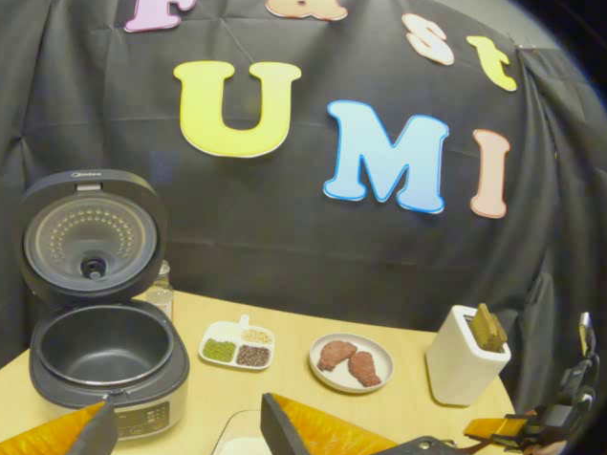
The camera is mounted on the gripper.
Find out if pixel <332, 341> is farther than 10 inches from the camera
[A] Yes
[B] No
[A]

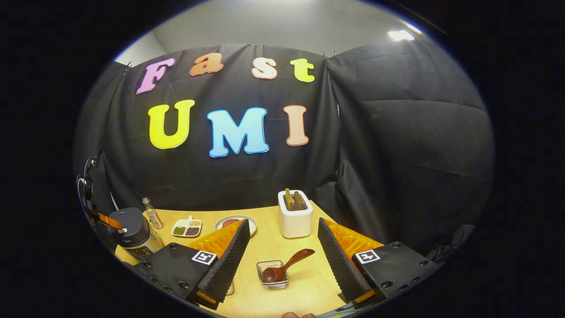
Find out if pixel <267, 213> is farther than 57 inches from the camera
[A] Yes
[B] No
[B]

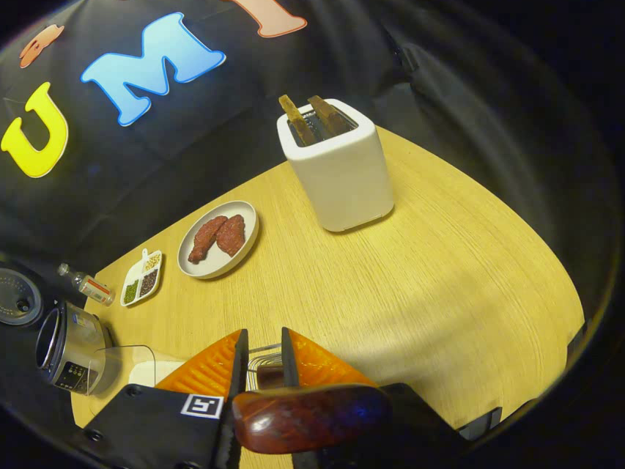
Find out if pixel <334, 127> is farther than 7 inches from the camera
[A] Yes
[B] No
[A]

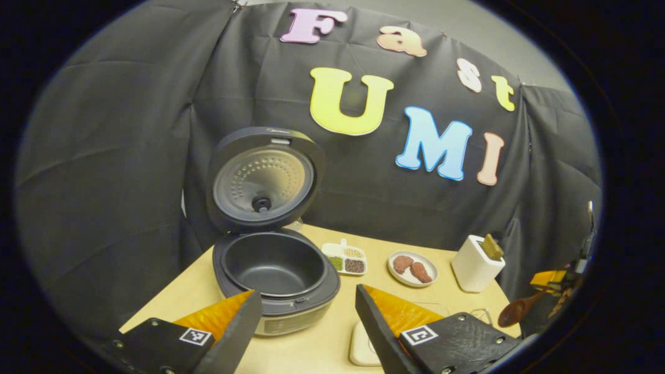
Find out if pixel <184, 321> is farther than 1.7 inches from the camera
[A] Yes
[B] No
[A]

